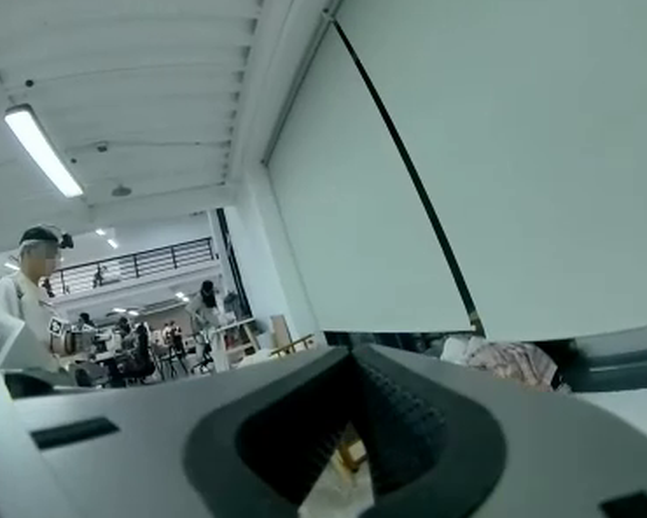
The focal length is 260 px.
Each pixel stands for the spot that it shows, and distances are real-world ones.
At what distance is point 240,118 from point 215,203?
164.3cm

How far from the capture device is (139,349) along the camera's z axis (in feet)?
14.178

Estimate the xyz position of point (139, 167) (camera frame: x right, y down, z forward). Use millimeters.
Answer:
(-2119, -965, 2598)

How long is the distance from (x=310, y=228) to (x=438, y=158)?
1.404 m

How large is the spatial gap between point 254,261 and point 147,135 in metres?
1.952

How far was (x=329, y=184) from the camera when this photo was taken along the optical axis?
1.749 m

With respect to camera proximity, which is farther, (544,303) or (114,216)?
(114,216)

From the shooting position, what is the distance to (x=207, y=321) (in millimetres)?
3956

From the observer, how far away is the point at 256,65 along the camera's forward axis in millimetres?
1714

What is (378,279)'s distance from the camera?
1.535 metres

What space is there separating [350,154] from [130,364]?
5243 mm

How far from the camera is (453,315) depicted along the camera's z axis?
109.6cm

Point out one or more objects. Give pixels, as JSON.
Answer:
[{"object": "strip light", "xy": [46, 153]}]

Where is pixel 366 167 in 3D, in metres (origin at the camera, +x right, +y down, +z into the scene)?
(0.228, -0.495, 1.352)

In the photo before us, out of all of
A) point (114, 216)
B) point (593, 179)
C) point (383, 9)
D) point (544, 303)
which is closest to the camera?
point (593, 179)

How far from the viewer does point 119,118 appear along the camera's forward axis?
1.826 meters

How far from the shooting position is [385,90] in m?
1.056

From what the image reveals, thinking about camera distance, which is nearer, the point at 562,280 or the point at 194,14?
the point at 562,280
